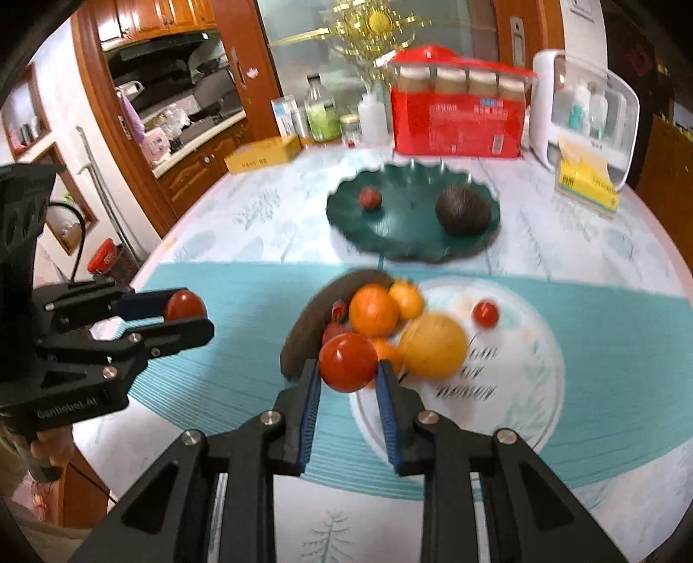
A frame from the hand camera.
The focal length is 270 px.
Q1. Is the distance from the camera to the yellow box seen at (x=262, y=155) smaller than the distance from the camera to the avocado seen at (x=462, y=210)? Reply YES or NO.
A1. NO

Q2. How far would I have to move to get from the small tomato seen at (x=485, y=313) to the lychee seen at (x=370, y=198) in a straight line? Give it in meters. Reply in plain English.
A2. Measured in 3D, the distance from the small tomato seen at (x=485, y=313) to the lychee seen at (x=370, y=198) is 0.217 m.

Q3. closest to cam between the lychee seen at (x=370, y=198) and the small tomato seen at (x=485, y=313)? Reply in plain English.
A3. Between the lychee seen at (x=370, y=198) and the small tomato seen at (x=485, y=313), the lens is nearest to the small tomato.

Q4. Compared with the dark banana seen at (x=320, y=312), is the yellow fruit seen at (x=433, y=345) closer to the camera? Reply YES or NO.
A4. YES

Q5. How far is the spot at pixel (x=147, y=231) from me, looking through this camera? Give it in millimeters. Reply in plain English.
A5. Relative to the camera, the spot at pixel (x=147, y=231) sits at a depth of 1110 mm.

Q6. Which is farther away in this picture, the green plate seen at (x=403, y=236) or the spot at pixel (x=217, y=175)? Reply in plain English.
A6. Of the pair the green plate seen at (x=403, y=236) and the spot at pixel (x=217, y=175), the one farther out is the spot at pixel (x=217, y=175).

